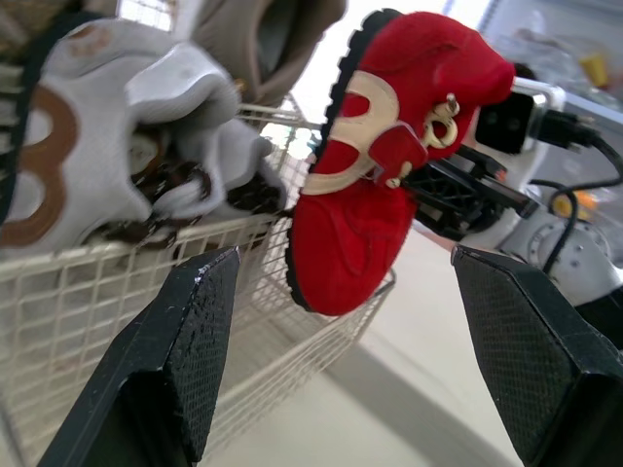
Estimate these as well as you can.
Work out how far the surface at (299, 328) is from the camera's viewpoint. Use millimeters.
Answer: Roughly 362 millimeters
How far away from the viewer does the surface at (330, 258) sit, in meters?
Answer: Roughly 0.200 meters
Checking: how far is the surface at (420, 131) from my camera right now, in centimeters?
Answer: Roughly 18.1 centimeters
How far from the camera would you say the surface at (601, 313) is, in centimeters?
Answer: Roughly 27.7 centimeters
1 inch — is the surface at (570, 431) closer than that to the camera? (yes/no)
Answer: No
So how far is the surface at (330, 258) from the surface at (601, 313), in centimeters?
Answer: Roughly 22.1 centimeters
